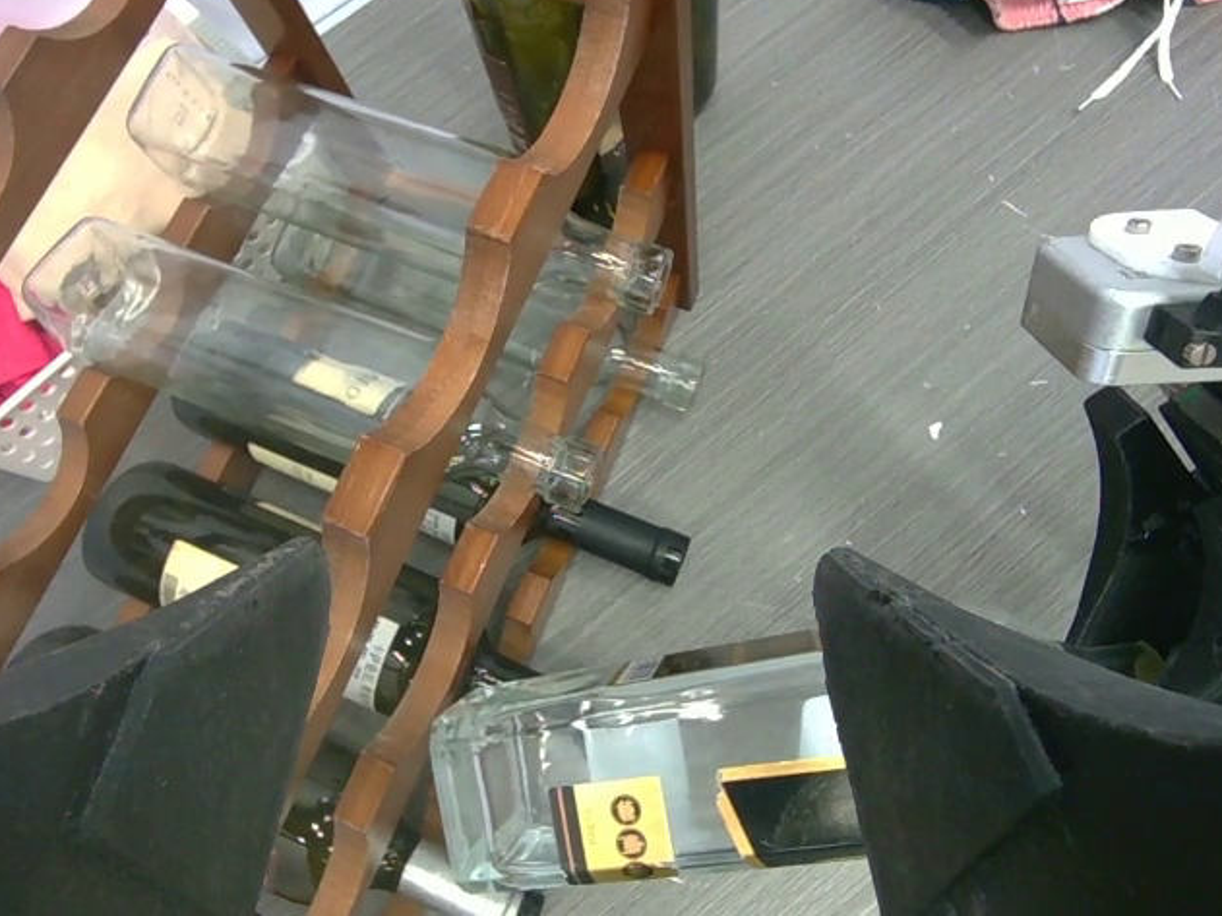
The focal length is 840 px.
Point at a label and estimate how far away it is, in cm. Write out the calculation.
Pixel: (614, 837)
Edge pixels: (559, 838), (666, 825)
Size in the image = √((666 - 559)² + (838 - 825)²) = 108 px
Actual size ≈ 3.6 cm
Depth = focal length · actual size / size in the image = 840 · 3.6 / 108 = 28.0 cm
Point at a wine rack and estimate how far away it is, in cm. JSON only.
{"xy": [43, 74], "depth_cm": 30.7}
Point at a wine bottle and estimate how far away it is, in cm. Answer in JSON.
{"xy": [175, 529], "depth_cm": 43.1}
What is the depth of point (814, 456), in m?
0.480
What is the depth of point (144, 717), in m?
0.086
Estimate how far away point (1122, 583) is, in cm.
26.2
